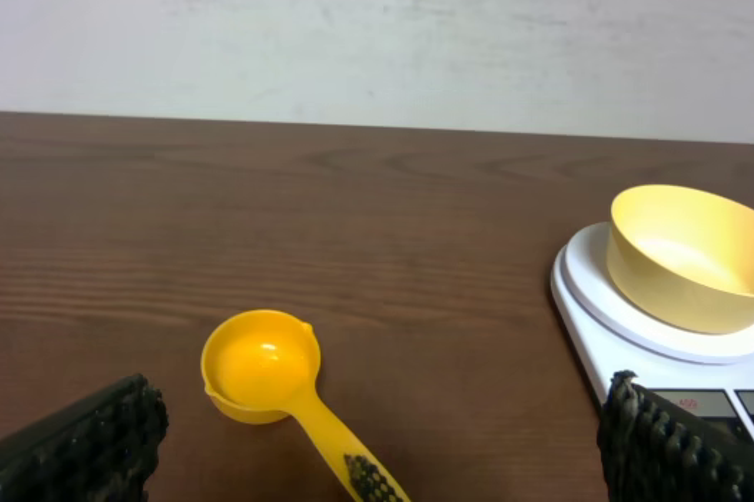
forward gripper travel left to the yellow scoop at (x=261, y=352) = 151 millimeters
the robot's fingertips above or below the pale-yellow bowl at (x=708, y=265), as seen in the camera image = below
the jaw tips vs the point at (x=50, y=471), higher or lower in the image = higher
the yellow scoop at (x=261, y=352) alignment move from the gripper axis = left: 75 millimeters, then down: 109 millimeters
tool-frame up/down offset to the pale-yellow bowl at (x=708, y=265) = down: 90 millimeters
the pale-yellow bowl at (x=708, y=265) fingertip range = 340 millimeters
